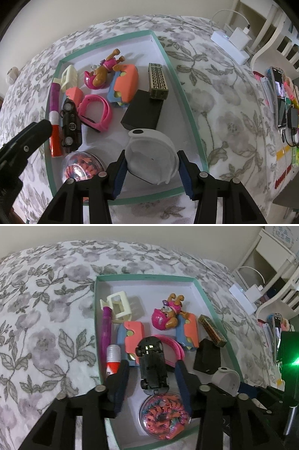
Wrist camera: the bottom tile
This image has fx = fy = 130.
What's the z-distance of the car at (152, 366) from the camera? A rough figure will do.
161 millimetres
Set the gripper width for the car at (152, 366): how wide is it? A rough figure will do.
33 millimetres
